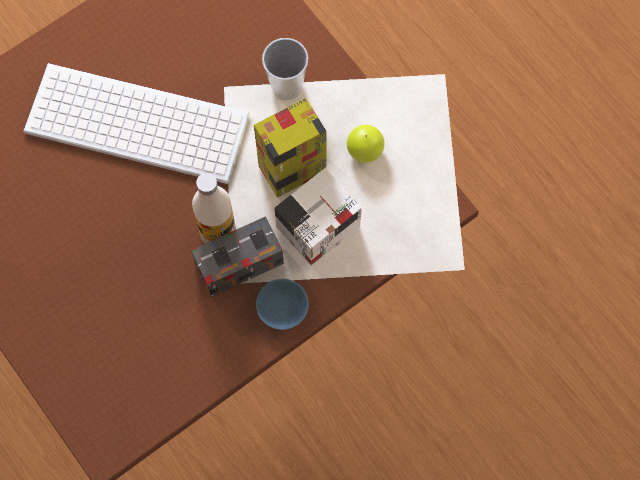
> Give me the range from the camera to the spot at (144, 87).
2.28 metres
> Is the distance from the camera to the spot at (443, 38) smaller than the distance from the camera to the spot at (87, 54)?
nope
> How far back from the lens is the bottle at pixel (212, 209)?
2.05 metres
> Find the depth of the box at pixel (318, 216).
2.12 metres
